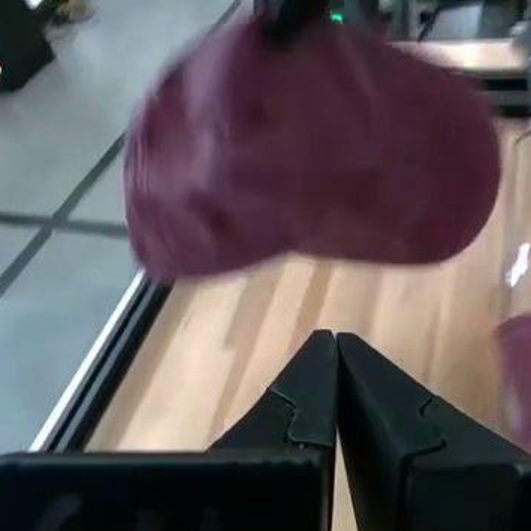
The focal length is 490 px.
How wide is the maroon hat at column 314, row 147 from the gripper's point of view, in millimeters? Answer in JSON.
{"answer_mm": 108}
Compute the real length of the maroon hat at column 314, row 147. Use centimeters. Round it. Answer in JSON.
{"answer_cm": 19}
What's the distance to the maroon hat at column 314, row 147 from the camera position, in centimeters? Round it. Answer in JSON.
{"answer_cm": 24}
